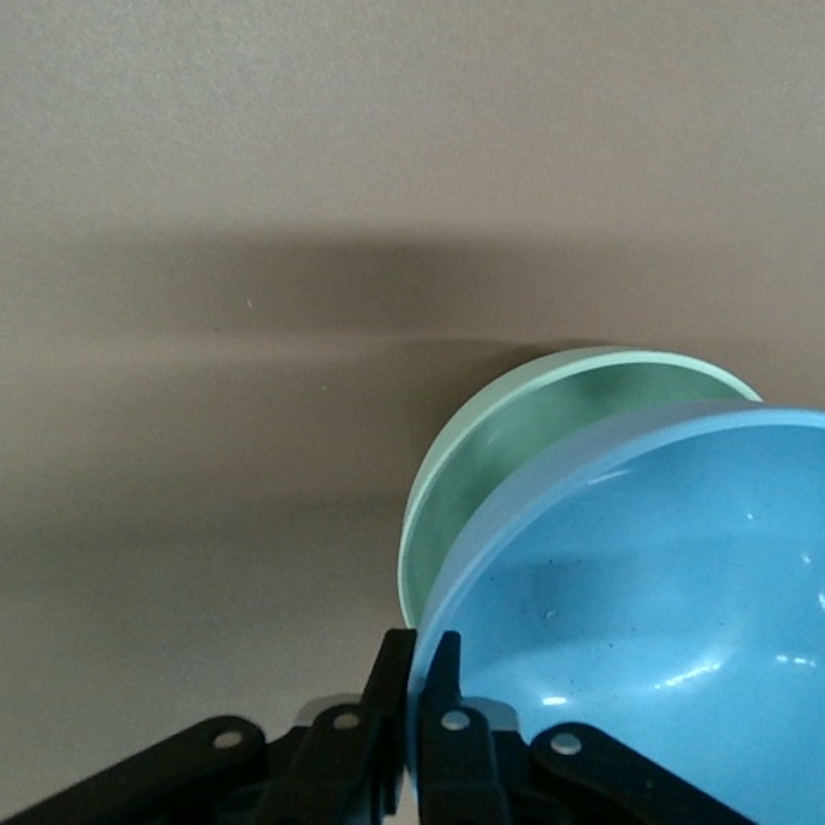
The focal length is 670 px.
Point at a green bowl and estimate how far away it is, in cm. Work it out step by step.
Pixel: (633, 385)
Opposite edges: (402, 537), (680, 354)
Span in the image = √((680 − 402)² + (537 − 354)²) = 333 px
Physical span ≈ 10.5 cm
Distance = focal length × physical span / span in the image = 670 × 10.5 / 333 = 21.1 cm
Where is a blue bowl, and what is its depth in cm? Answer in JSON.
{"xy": [739, 585], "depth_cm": 17.6}
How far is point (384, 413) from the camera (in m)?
0.236
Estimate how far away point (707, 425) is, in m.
0.131
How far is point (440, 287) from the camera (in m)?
0.223
